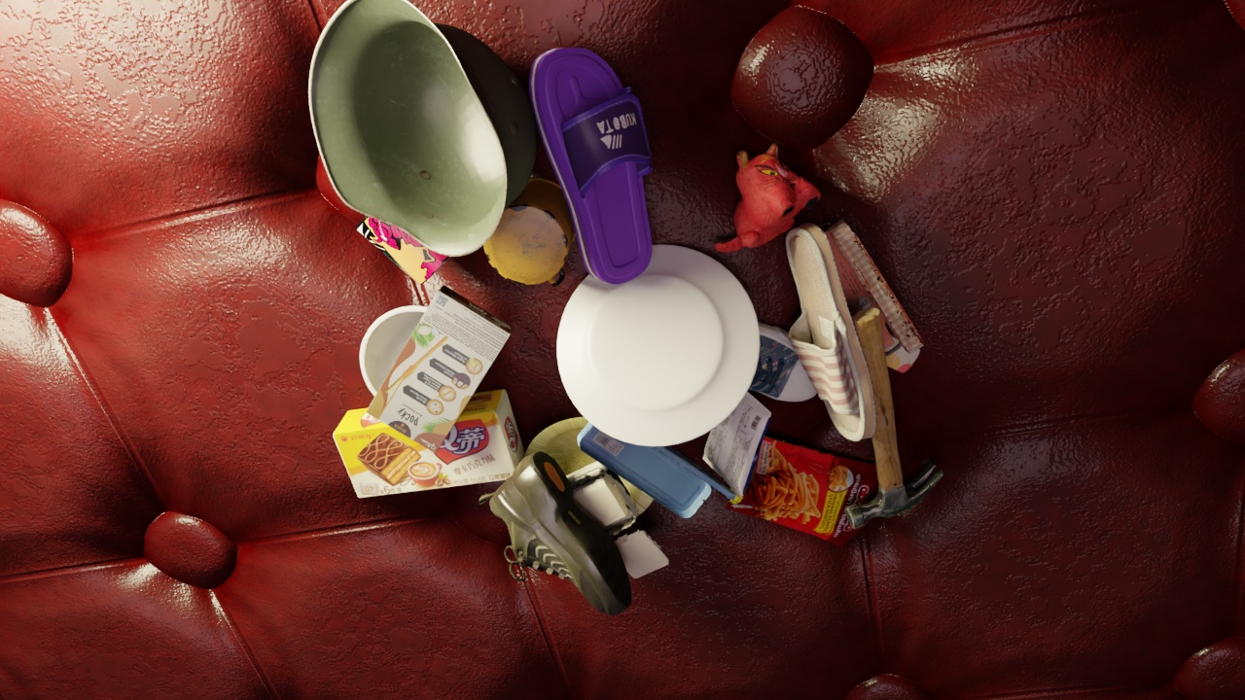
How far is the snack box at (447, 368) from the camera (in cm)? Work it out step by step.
Opposite edges: (478, 306), (400, 432)
Real span across the view: about 18.4 cm
Span in pixels = sqrt((478 - 400)^2 + (432 - 306)^2) = 148 px
Focal length: about 890 px
Depth = focal length * real span / span in pixels = 890 * 18.4 / 148 = 110.6 cm
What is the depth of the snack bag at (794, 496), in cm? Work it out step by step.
Opposite edges: (758, 453), (876, 492)
Real span across the view: about 16.9 cm
Span in pixels = sqrt((876 - 758)^2 + (492 - 453)^2) = 124 px
Depth = focal length * real span / span in pixels = 890 * 16.9 / 124 = 121.3 cm
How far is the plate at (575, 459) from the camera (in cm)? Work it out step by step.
Opposite edges: (534, 437), (653, 501)
Real span across the view: about 18.4 cm
Span in pixels = sqrt((653 - 534)^2 + (501 - 437)^2) = 135 px
Depth = focal length * real span / span in pixels = 890 * 18.4 / 135 = 121.3 cm
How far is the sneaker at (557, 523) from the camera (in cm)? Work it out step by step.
Opposite edges: (516, 466), (624, 611)
Real span across the view: about 23.2 cm
Span in pixels = sqrt((624 - 516)^2 + (611 - 466)^2) = 181 px
Depth = focal length * real span / span in pixels = 890 * 23.2 / 181 = 114.1 cm
